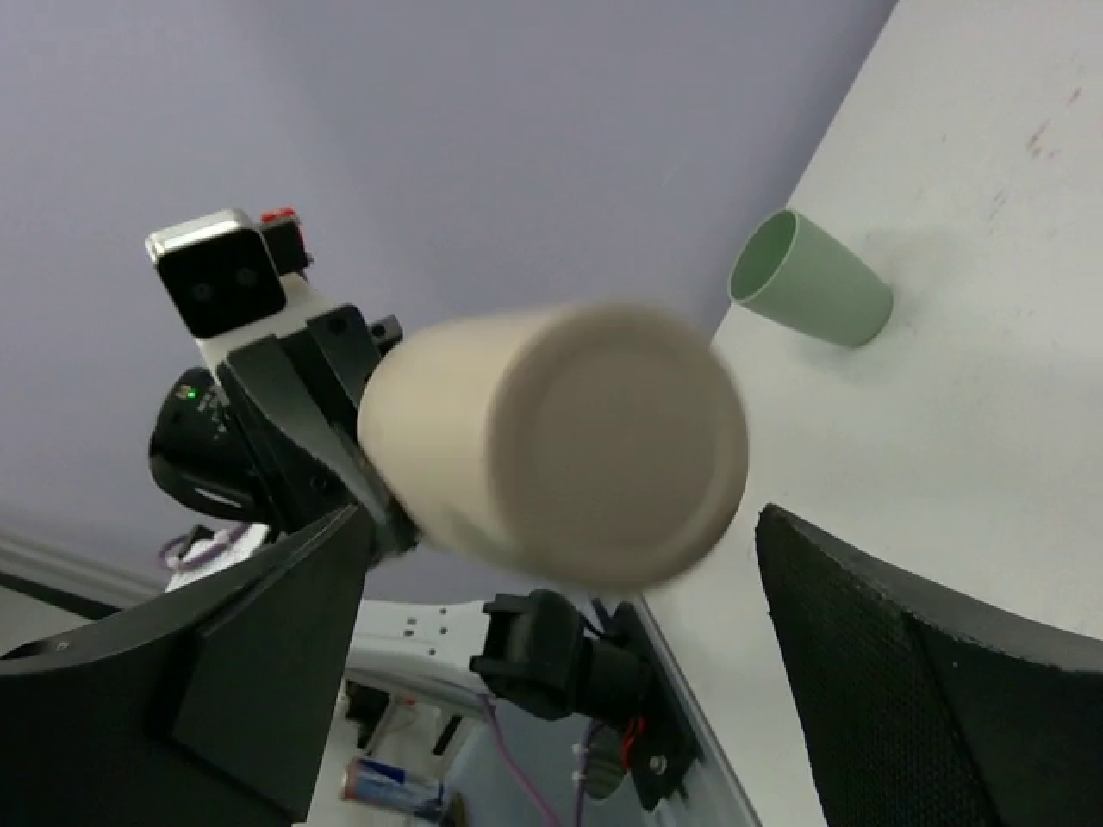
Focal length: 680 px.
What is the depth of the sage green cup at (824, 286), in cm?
50.5
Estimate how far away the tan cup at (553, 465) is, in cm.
12.3
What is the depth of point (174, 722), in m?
0.076
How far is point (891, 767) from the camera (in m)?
0.088
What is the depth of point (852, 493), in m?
0.465
